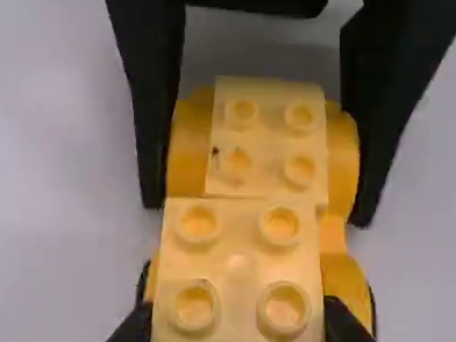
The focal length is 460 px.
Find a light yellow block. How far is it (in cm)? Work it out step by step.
Position in the image: (239, 335)
Endpoints: (152, 316), (322, 316)
Span in pixels = 322 - 152 = 170 px
True span ≈ 3.2 cm
Distance = focal length * true span / span in pixels = 460 * 3.2 / 170 = 8.7 cm
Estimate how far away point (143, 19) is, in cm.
11.7
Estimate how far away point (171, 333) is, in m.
0.083
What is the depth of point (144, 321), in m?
0.081
